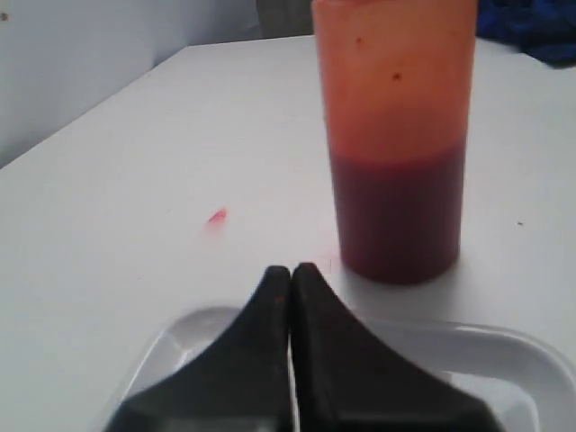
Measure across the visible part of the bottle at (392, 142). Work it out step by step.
Actual size ≈ 6.4 cm
Edge pixels: (328, 142), (465, 142)
Size in the image = 465 − 328 = 137 px
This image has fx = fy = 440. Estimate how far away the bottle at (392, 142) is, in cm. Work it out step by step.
Distance from the camera = focal length × actual size / size in the image = 440 × 6.4 / 137 = 20.6 cm
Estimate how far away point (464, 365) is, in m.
0.198
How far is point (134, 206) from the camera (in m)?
0.361
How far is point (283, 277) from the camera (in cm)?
11.9
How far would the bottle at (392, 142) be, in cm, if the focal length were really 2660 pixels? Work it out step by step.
Distance from the camera = focal length × actual size / size in the image = 2660 × 6.4 / 137 = 124.3 cm
